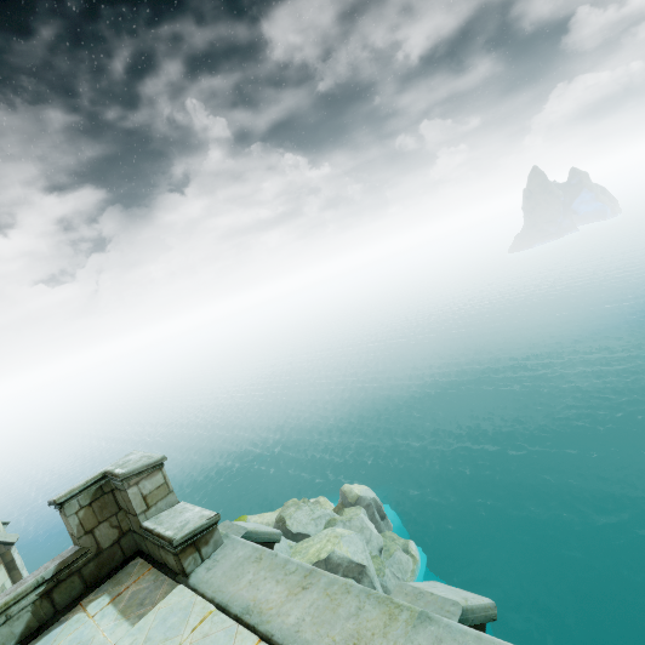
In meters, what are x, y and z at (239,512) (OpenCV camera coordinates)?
(-13.10, 29.91, 62.45)

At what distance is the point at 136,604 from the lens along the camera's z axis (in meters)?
5.00

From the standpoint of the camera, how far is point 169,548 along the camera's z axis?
5063 mm

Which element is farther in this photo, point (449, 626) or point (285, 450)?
point (285, 450)

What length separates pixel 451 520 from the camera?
1676 inches

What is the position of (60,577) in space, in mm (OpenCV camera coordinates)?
(-3547, 3448, 5396)

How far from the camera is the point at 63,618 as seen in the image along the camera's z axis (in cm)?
526

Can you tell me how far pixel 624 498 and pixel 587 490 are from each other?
426cm

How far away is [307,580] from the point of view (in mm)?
4247

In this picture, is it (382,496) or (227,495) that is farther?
(227,495)

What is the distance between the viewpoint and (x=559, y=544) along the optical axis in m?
39.3

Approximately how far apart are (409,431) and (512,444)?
74.3ft

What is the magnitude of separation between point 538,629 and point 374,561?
16858 mm

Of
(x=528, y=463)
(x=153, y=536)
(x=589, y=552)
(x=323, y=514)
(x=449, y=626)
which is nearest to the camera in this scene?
(x=449, y=626)

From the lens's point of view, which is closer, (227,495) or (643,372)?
(643,372)

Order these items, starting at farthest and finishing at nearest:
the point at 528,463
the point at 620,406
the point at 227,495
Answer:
the point at 227,495 > the point at 620,406 > the point at 528,463

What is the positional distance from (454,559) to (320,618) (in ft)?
143

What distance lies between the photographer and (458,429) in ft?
203

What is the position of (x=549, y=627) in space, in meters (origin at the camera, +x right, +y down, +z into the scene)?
(18.60, 24.95, 32.72)

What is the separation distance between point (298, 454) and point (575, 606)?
4596 centimetres

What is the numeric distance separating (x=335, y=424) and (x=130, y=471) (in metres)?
77.6

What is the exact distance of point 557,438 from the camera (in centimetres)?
4856

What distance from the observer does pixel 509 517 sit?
4116cm
